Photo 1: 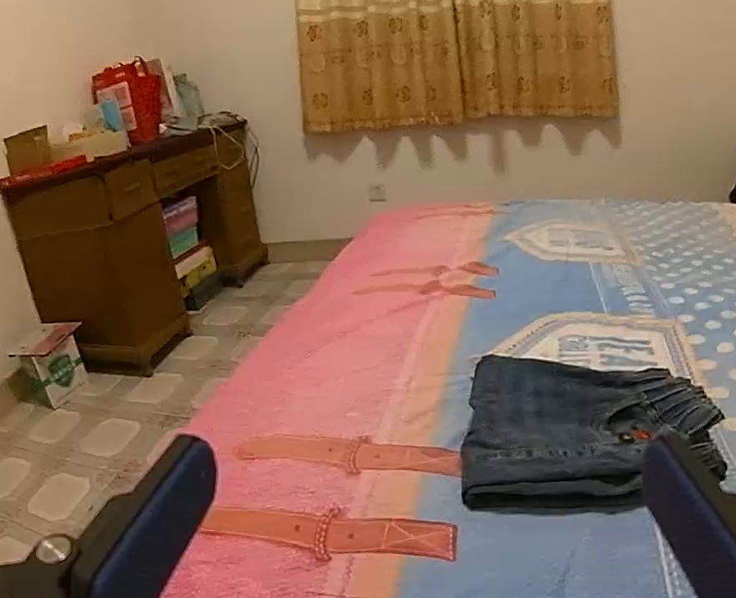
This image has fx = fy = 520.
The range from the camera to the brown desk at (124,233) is 1.7m.
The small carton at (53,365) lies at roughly 1.6m from the camera.
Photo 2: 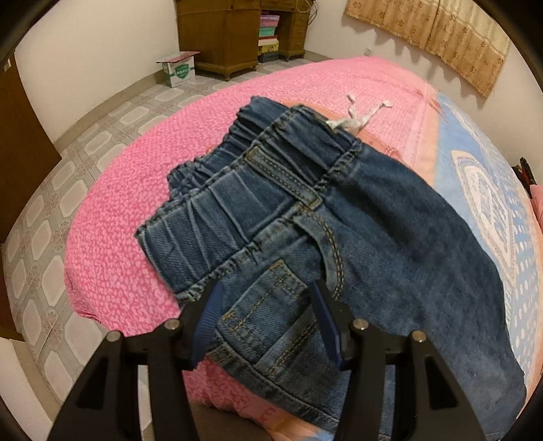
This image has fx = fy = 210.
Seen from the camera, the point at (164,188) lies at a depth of 0.2m.
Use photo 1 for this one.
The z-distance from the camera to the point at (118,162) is 1.6m.
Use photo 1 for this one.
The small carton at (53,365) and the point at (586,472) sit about 1.8m from each other.
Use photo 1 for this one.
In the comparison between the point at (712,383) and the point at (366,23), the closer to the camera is the point at (712,383).
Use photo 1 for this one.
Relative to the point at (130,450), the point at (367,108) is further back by 0.9m.
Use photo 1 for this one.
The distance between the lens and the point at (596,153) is 2.2m.
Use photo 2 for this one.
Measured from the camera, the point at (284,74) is 0.3m away.
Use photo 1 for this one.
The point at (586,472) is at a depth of 0.5m.
